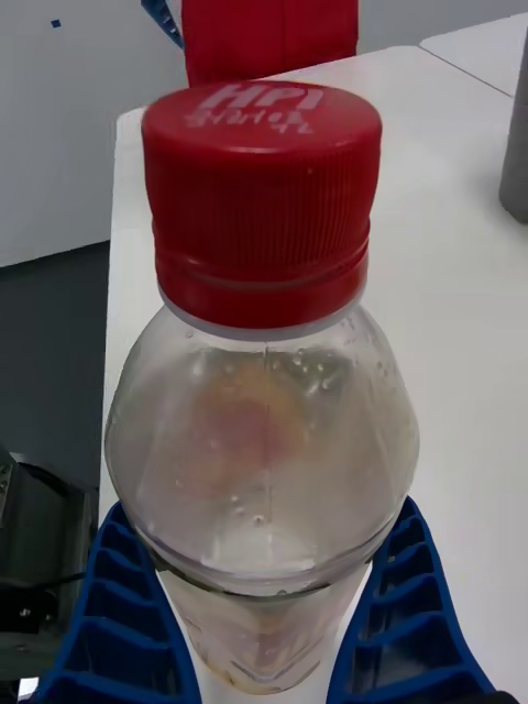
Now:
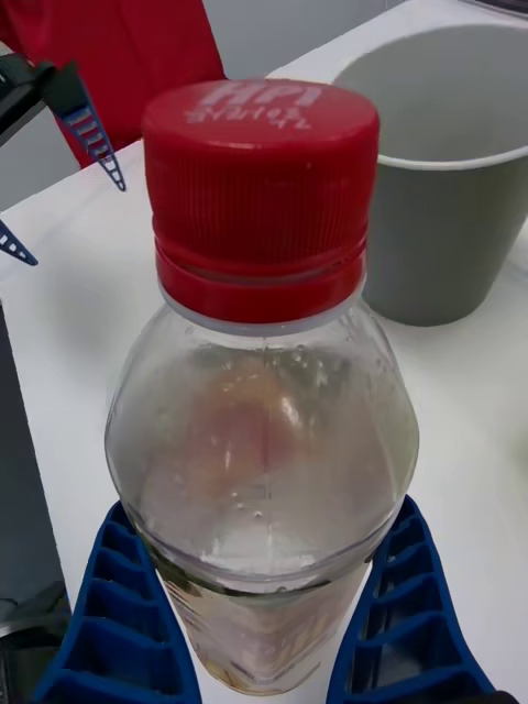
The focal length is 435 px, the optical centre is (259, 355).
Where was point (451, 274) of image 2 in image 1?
out of view
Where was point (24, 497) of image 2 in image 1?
[61, 422]
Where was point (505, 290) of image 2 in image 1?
out of view
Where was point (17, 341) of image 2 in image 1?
[120, 194]
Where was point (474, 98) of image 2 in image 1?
out of view
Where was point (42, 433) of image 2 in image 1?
[122, 264]
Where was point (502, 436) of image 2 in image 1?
out of view
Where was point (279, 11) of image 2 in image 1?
[434, 35]
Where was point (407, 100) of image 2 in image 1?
out of view
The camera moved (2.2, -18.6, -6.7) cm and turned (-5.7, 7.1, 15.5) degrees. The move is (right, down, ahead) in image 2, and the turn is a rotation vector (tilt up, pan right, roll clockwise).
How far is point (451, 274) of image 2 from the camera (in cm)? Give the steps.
Match in image 1: out of view, so can't triangulate
Depth by eye ≈ 40.2 cm
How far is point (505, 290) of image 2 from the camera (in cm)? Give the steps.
Match in image 1: out of view, so can't triangulate
Depth by eye ≈ 49.2 cm
